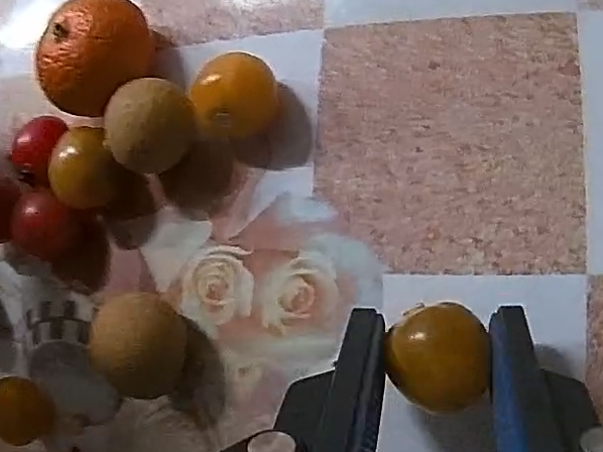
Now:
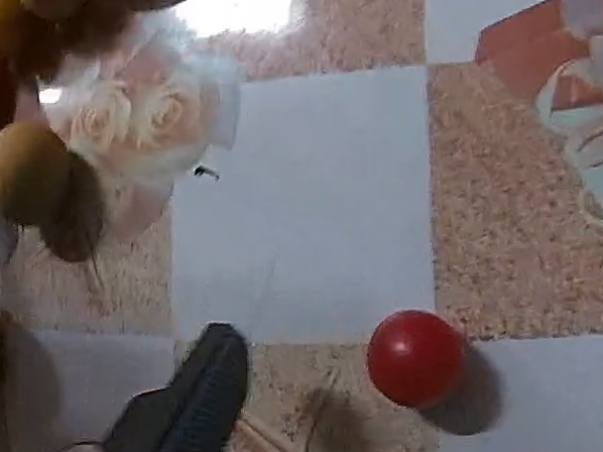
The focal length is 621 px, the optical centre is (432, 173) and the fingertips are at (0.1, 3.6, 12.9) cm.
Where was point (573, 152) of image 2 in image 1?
out of view
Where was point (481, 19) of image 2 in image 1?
out of view
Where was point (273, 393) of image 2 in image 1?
out of view
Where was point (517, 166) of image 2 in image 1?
out of view
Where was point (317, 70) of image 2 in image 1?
[469, 269]
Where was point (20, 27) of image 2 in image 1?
[111, 180]
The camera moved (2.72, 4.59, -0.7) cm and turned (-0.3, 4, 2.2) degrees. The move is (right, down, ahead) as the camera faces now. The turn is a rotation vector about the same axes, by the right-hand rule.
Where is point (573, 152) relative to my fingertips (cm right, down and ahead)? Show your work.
Same point in image 1: out of view, so can't triangulate
Depth by eye ≈ 13.6 cm
Right of the camera = (x - centre x) × depth / focal length = (573 - 432) × 13.6 / 621 = 3.1 cm
Down from the camera = (y - centre y) × depth / focal length = (152 - 173) × 13.6 / 621 = -0.5 cm
From the fingertips = (right, down, depth) - fingertips = (3.1, -0.5, 13.6) - (0.1, 3.6, 12.9) = (3.0, -4.1, 0.7) cm
If I closed now, would that point be between the fingertips? no
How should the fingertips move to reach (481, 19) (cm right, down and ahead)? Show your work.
Same point in image 1: out of view, so can't triangulate
Depth by eye ≈ 14.4 cm
Right of the camera = (x - centre x) × depth / focal length = (481 - 432) × 14.4 / 621 = 1.1 cm
Down from the camera = (y - centre y) × depth / focal length = (19 - 173) × 14.4 / 621 = -3.6 cm
From the fingertips = (right, down, depth) - fingertips = (1.1, -3.6, 14.4) - (0.1, 3.6, 12.9) = (1.0, -7.2, 1.5) cm
If I closed now, would that point be between the fingertips? no
